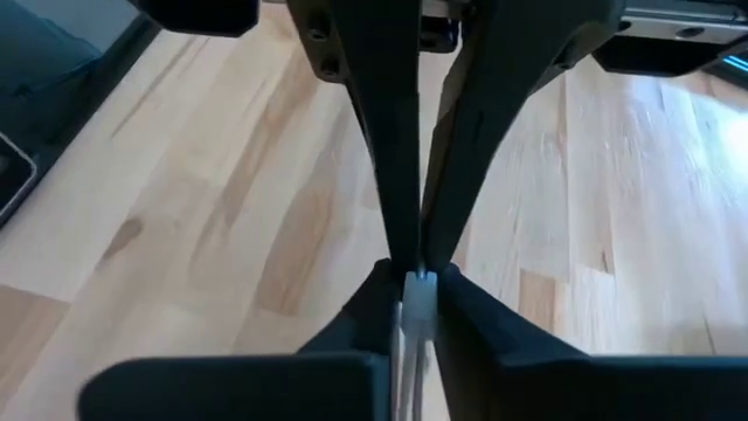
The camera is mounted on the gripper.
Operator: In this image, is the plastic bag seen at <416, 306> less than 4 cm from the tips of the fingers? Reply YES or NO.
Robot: YES
